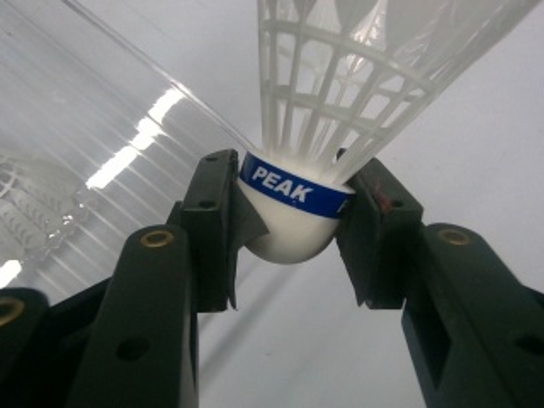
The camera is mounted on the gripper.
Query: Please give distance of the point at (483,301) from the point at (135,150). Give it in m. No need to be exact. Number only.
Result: 0.19
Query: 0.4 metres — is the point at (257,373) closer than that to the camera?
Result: Yes.
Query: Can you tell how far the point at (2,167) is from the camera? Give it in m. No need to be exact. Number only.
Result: 0.19
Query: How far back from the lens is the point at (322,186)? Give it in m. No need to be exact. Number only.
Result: 0.09
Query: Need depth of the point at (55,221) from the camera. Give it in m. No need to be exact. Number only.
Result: 0.20
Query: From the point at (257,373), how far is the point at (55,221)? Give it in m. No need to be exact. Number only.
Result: 0.14
